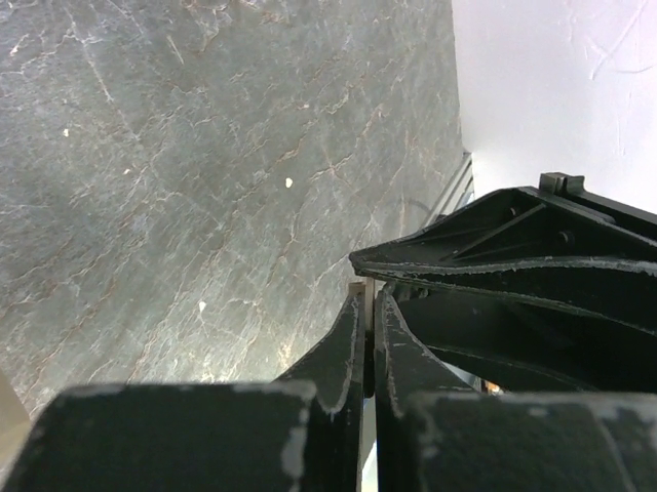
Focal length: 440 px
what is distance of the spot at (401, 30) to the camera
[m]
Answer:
Maybe 0.440 m.
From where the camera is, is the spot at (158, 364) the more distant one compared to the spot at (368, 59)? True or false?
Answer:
False
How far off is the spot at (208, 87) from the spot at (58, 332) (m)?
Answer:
About 0.128 m, straight-line.
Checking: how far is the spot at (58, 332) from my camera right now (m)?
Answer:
About 0.167 m.
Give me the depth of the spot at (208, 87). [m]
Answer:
0.223 m from the camera.
